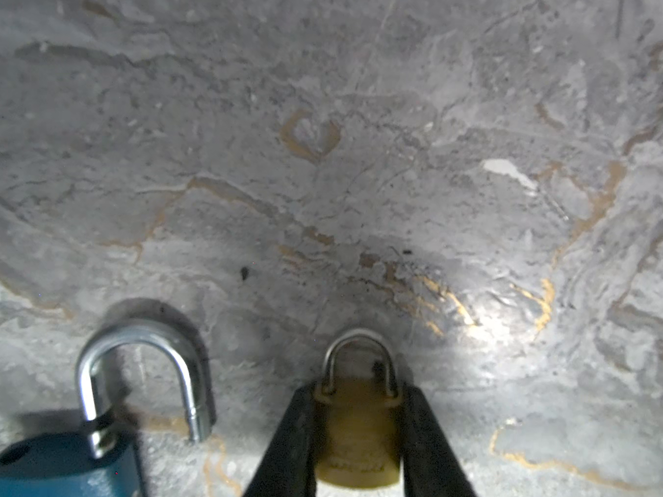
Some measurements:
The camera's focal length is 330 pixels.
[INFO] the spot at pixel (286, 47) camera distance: 7.7 cm
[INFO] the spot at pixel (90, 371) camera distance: 9.5 cm
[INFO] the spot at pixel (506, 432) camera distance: 9.8 cm
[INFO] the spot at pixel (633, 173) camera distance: 7.5 cm
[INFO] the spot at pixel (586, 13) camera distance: 6.7 cm
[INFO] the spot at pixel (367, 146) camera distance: 8.1 cm
